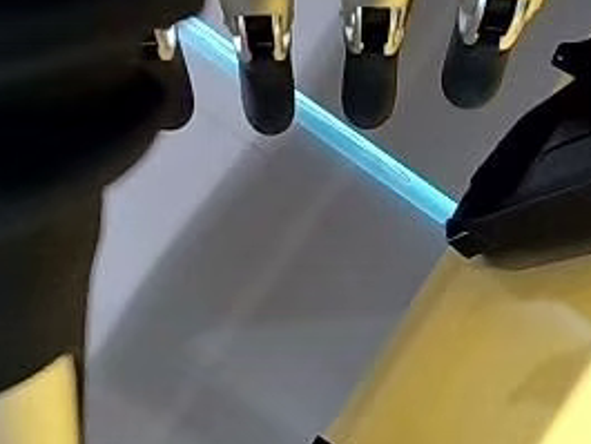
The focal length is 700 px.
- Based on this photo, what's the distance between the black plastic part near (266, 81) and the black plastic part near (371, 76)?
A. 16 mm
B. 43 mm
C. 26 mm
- C. 26 mm
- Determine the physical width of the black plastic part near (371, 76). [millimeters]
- 14 mm.
